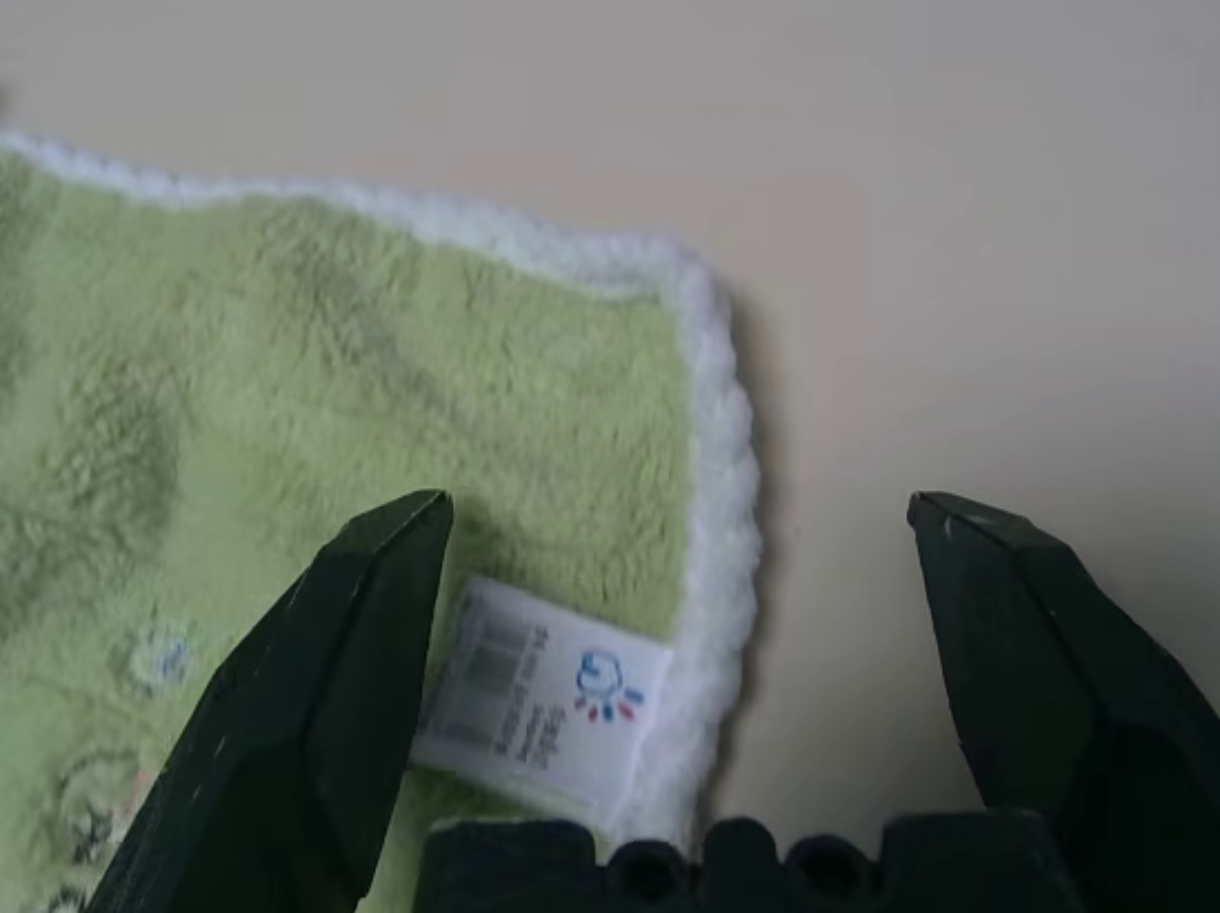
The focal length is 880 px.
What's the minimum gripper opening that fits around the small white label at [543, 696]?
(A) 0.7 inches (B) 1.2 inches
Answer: B
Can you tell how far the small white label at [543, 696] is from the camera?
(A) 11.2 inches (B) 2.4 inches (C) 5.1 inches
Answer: C
